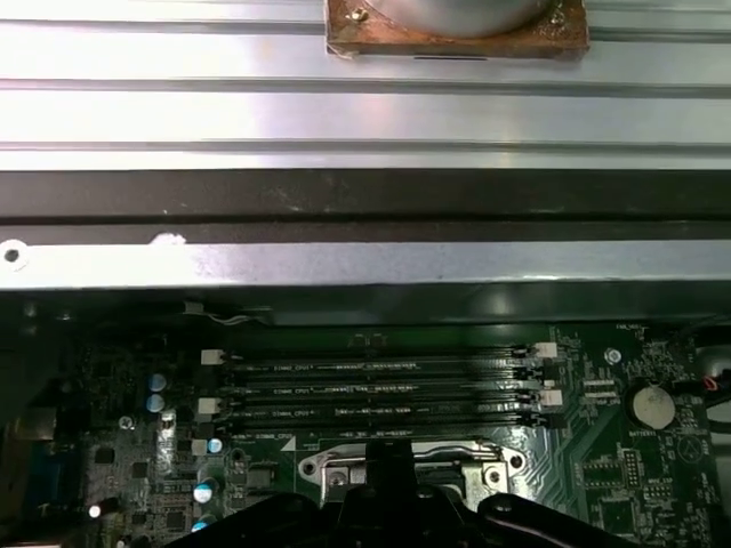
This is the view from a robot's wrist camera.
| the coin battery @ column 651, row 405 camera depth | 21.1 cm |
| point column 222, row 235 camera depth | 7.0 cm |
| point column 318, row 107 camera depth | 26.0 cm |
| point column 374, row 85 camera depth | 26.7 cm |
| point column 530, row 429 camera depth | 21.1 cm |
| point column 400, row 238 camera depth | 7.1 cm |
